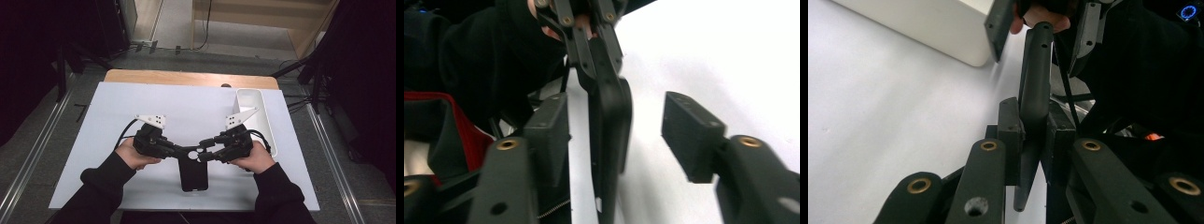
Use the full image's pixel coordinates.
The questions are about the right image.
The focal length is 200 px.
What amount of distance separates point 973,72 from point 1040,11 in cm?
14.4

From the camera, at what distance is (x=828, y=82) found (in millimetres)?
218

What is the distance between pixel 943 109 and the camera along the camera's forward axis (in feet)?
0.85

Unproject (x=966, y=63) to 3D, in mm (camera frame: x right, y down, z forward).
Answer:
(-63, -78, 320)

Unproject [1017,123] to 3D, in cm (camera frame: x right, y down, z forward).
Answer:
(0.5, 0.5, 8.3)

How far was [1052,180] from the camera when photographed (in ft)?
0.28

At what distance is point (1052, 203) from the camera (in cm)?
25.7

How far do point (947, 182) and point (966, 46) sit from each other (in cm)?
26.1

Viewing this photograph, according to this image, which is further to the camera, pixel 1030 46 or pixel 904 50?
pixel 904 50

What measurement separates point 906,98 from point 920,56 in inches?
3.12

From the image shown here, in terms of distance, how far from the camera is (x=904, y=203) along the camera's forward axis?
0.167 feet

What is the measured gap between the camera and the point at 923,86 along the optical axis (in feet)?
0.88

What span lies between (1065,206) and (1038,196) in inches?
1.71

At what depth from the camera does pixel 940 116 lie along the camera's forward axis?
0.25 m

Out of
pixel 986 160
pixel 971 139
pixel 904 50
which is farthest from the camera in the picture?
pixel 904 50

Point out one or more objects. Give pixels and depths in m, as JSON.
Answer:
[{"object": "phone case", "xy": [1036, 93], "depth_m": 0.093}]

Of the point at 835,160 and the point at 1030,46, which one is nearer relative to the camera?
the point at 1030,46

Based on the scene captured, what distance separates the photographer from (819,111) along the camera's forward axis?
198 millimetres
